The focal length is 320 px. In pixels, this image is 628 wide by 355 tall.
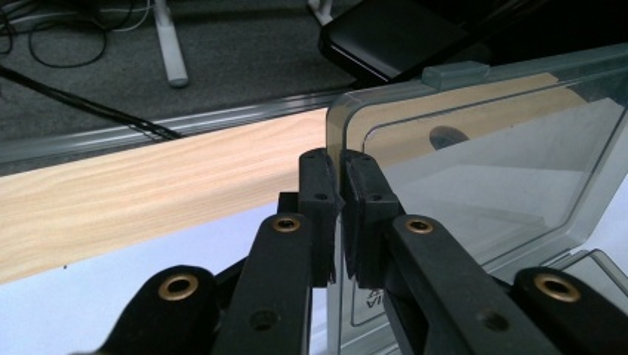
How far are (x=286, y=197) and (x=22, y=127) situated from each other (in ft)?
4.094

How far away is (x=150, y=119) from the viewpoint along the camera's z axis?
108.0 cm

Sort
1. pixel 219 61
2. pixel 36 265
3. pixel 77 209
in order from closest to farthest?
pixel 36 265, pixel 77 209, pixel 219 61

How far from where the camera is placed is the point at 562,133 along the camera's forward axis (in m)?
0.184

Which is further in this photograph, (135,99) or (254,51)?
(254,51)

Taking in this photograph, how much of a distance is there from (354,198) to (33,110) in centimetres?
131.0

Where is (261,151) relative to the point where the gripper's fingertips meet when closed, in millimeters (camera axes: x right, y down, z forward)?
(-58, -26, 182)

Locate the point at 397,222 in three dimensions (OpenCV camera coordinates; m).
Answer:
(0.020, 0.011, 0.075)

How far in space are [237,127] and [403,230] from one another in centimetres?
25.7

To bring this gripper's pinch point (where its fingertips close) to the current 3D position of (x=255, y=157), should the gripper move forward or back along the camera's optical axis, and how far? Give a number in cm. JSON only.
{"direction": "forward", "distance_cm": 17.7}

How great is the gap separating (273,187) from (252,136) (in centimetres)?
5.9

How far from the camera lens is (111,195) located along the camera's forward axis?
24.5 cm

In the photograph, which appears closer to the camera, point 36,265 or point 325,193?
point 325,193

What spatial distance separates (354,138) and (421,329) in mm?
69

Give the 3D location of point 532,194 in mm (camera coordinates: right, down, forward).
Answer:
(138, 11, 202)

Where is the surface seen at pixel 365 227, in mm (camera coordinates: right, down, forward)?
(13, 13, 82)

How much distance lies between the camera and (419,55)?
2.606ft

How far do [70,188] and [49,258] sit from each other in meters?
0.055

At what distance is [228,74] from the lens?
127.0cm

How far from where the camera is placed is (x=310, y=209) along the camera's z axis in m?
0.085

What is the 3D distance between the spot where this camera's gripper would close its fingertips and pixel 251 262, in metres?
0.055

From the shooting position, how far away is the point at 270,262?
6.4 cm

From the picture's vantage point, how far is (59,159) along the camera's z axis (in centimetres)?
93.5

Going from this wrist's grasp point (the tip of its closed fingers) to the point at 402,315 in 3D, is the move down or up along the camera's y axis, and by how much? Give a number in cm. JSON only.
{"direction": "down", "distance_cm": 2.8}

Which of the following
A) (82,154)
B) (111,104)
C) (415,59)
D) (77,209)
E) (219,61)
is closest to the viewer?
(77,209)

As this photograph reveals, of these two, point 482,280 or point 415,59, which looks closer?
point 482,280

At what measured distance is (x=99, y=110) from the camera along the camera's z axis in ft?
3.471
